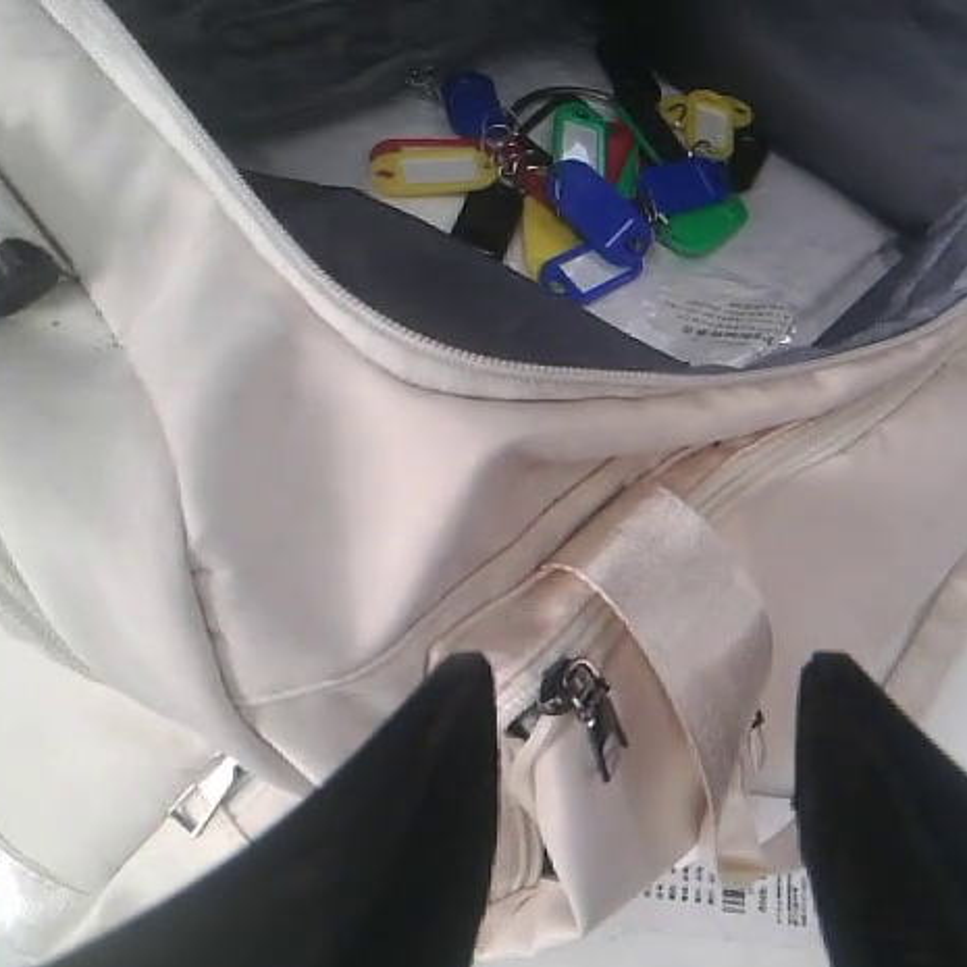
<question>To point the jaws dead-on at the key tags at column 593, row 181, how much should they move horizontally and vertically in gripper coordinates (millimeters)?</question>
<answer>17 millimeters left, then 33 millimeters up</answer>
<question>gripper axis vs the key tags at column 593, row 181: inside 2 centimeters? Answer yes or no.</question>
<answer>no</answer>
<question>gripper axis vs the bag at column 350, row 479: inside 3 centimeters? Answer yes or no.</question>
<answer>no</answer>
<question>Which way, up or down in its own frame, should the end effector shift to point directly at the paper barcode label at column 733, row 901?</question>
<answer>down</answer>
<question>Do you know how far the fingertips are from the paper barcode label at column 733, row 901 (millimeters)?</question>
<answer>251 millimeters</answer>
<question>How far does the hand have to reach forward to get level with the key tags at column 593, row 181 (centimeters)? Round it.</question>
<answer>29 centimeters</answer>
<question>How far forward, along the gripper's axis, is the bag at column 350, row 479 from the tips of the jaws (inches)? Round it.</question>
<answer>3 inches</answer>
